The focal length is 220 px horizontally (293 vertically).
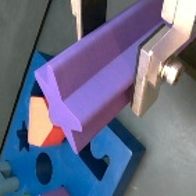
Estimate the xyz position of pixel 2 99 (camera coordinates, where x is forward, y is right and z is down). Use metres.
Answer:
(0.487, -0.213, 0.003)

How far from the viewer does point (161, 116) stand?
316 mm

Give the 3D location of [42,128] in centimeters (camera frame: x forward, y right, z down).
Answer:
(30.8, -7.9, 3.3)

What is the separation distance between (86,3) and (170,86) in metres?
0.21

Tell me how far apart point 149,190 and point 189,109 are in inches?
4.25

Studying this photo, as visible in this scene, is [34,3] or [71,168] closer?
[71,168]

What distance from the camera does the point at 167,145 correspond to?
1.013 feet

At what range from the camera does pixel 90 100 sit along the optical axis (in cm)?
11.8

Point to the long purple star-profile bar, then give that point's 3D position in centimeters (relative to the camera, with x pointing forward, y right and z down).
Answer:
(102, 63), at (13.0, 0.3, -1.5)

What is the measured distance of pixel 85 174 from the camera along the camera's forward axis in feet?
1.06

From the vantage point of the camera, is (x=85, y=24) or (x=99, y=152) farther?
(x=99, y=152)

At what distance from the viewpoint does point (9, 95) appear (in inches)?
19.17

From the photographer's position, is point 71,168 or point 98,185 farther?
point 71,168

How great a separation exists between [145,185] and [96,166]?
0.08m

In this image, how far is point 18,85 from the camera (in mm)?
484

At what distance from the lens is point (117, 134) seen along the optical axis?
1.004 feet

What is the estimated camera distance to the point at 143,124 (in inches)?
13.02

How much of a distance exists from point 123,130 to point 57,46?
0.19 m
